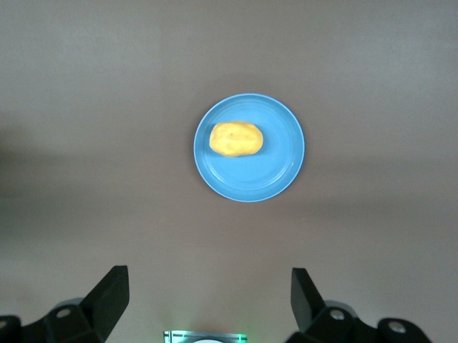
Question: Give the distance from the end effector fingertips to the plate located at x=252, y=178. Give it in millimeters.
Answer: 377 millimeters

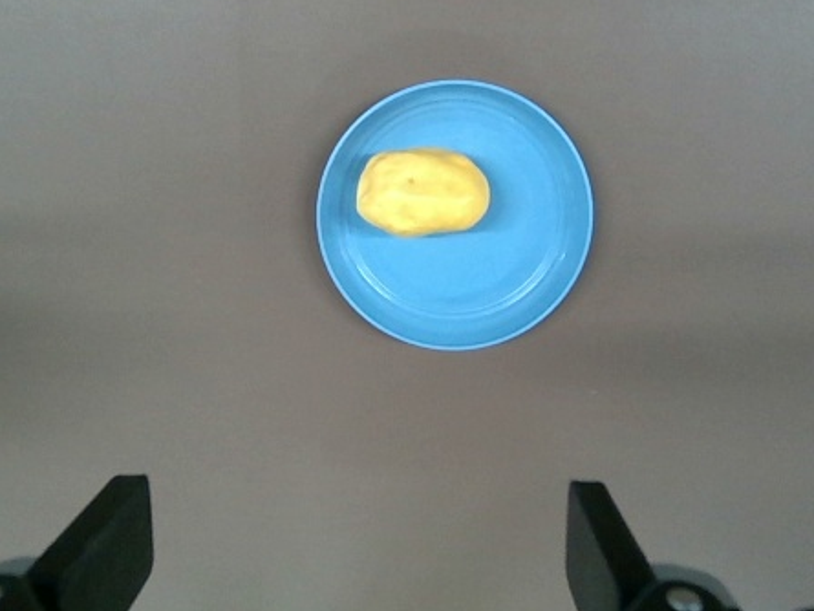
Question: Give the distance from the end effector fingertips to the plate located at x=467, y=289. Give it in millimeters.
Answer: 385 millimeters

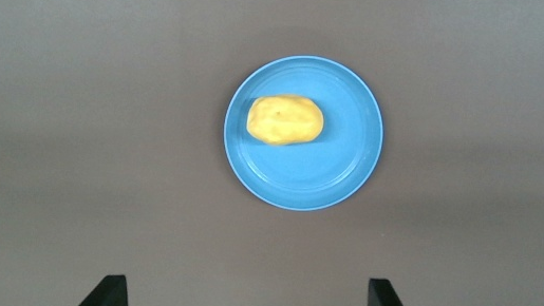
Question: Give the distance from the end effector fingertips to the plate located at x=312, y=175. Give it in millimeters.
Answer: 386 millimeters

